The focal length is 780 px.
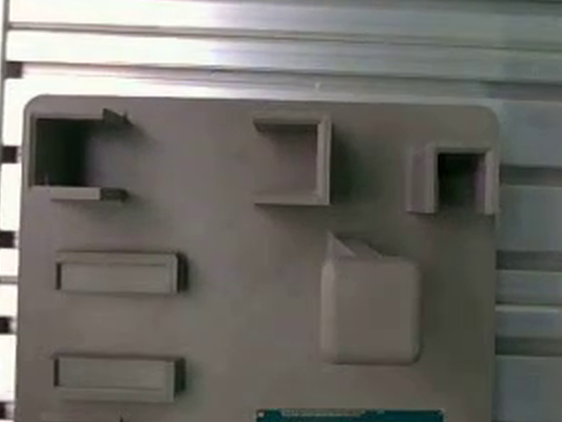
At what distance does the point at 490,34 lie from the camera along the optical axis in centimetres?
36.0

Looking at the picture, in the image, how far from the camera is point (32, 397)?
0.36 meters

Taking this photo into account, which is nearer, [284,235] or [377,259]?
[377,259]

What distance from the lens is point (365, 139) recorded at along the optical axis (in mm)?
357

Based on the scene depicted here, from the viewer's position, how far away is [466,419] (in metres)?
0.36

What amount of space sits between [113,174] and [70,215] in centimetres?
2.8

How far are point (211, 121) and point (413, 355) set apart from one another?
17.6cm

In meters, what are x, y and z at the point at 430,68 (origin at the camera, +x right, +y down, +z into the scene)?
(0.070, -0.067, 0.362)

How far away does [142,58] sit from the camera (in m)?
0.37

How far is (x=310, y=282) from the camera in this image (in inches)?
14.11

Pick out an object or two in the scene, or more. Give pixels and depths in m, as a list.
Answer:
- grey plate [267,290]: 0.359 m

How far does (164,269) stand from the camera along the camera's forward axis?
35.1 cm

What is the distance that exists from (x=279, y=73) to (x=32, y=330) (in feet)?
0.54

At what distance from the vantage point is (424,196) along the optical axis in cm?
31.8

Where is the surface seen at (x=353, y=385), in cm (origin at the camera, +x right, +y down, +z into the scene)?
(3.4, 8.0, 35.9)

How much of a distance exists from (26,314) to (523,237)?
0.763 feet

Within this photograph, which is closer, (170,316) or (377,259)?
(377,259)
